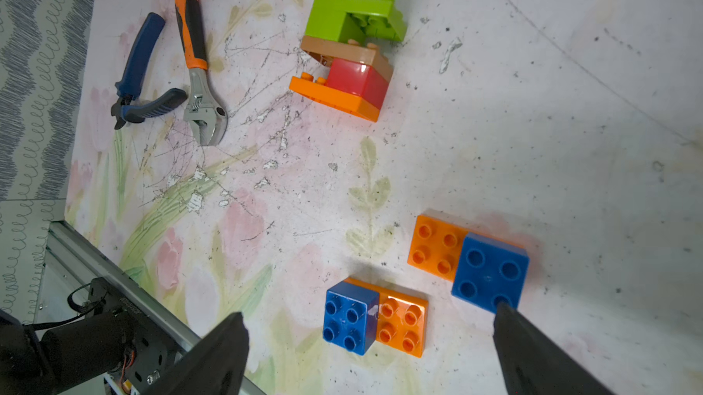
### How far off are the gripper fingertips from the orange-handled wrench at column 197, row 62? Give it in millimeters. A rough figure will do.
roughly 309 millimetres

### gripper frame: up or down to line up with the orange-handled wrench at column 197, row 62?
up

